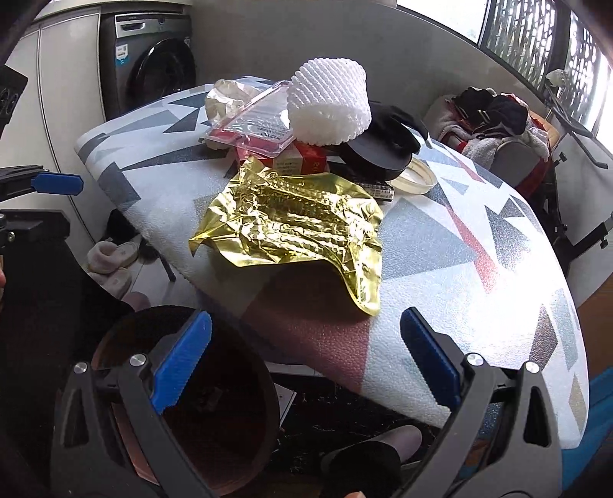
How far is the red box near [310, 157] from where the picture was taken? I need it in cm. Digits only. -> 22.2
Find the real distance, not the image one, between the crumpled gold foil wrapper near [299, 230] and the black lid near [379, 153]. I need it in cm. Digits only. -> 13.2
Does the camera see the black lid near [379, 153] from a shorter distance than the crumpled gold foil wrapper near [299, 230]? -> no
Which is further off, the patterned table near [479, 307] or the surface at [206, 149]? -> surface at [206, 149]
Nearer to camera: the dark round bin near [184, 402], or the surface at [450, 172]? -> dark round bin near [184, 402]
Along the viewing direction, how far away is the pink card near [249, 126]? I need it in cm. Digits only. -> 23.1
